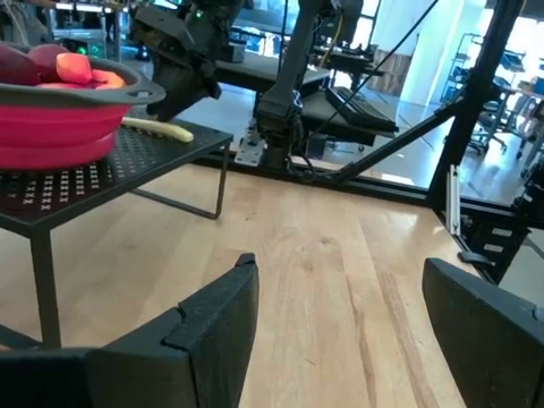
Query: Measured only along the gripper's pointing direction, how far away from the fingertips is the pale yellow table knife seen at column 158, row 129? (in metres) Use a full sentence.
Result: The along-axis distance from the fingertips to the pale yellow table knife seen at column 158, row 129 works out to 0.363 m.
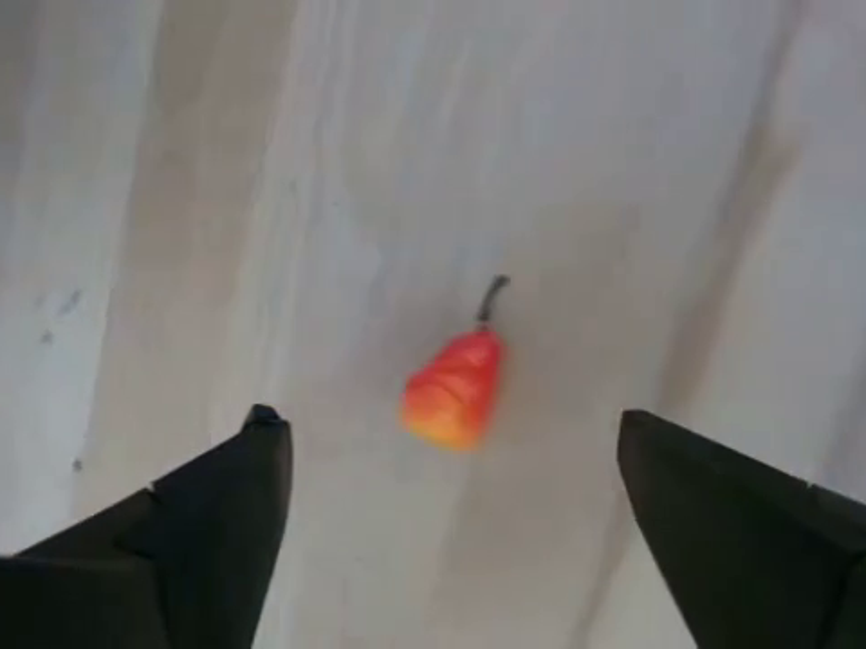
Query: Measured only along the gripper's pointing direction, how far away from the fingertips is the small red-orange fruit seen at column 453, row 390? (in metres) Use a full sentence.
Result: The along-axis distance from the fingertips to the small red-orange fruit seen at column 453, row 390 works out to 0.050 m.
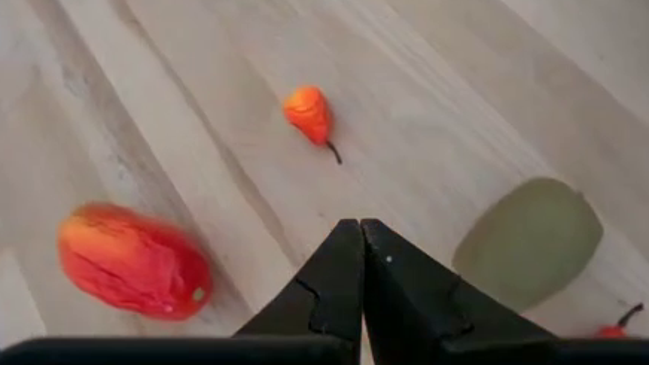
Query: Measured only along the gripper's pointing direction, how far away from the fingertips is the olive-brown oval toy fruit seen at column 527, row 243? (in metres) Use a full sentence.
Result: The along-axis distance from the fingertips to the olive-brown oval toy fruit seen at column 527, row 243 works out to 0.102 m.
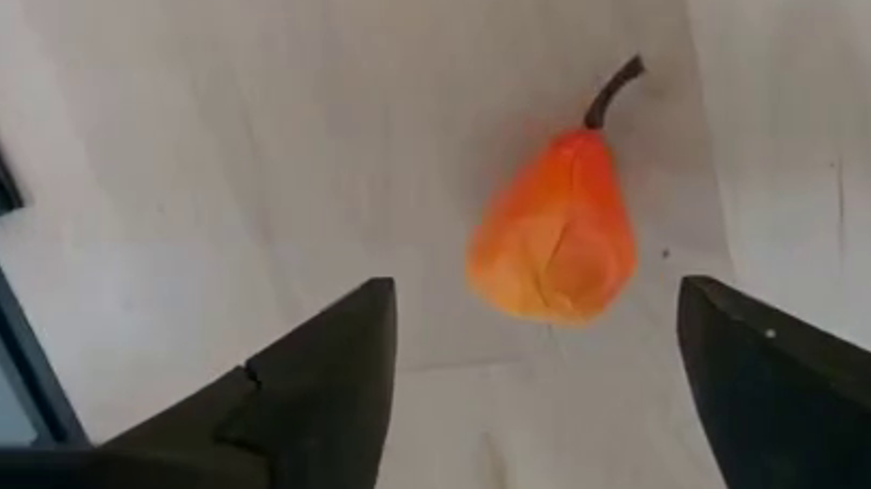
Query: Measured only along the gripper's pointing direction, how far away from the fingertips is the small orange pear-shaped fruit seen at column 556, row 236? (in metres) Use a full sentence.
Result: The along-axis distance from the fingertips to the small orange pear-shaped fruit seen at column 556, row 236 works out to 0.016 m.
